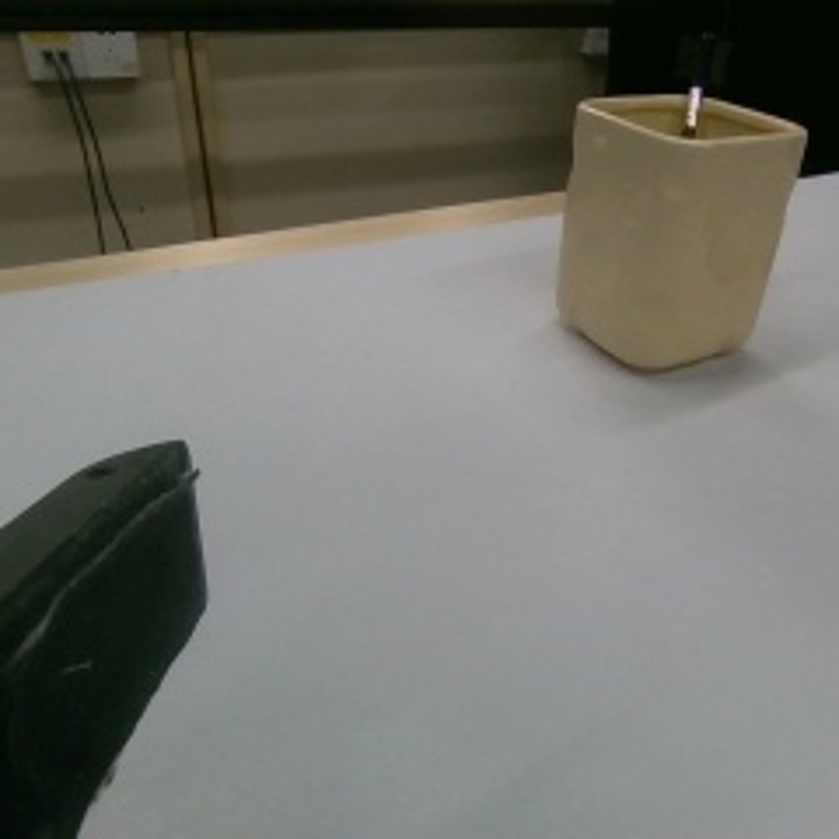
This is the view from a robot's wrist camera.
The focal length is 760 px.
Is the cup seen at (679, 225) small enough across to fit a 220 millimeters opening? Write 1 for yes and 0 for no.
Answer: 1
